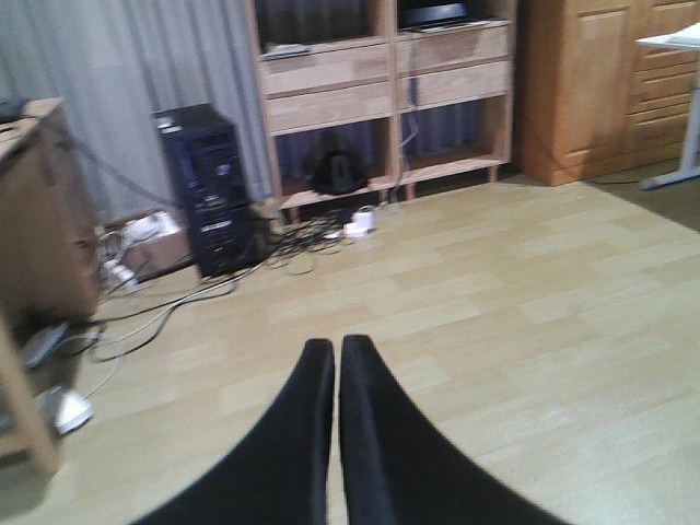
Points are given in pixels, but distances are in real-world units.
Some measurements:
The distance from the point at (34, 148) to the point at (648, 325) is 192.4 centimetres.
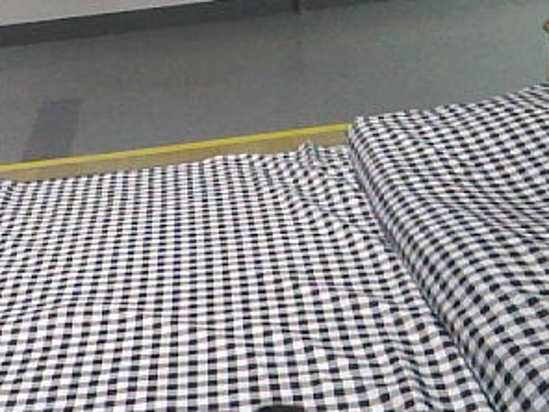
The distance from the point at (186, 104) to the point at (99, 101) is 38.5 centimetres.
